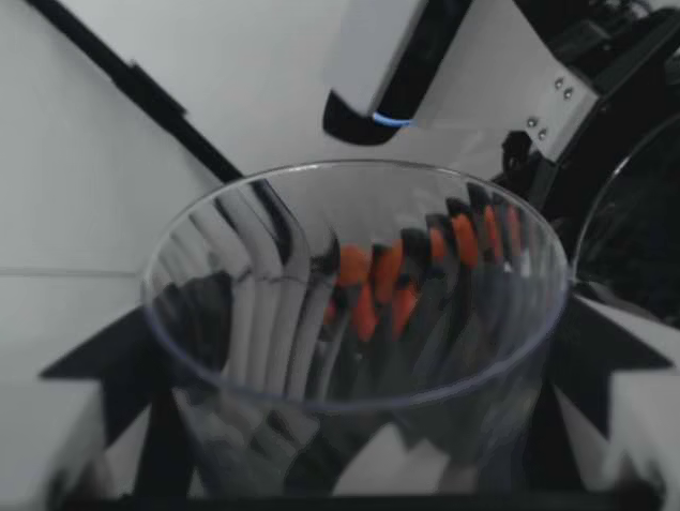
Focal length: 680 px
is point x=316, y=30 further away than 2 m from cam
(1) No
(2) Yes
(1)
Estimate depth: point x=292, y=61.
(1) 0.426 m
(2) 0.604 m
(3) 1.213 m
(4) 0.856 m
(4)
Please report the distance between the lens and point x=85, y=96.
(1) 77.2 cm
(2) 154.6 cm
(1)
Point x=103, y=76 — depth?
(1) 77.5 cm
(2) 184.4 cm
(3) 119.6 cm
(1)
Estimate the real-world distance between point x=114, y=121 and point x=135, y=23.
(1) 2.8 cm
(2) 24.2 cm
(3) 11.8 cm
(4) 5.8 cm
(3)
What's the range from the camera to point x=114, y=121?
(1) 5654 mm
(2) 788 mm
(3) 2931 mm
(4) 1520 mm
(2)
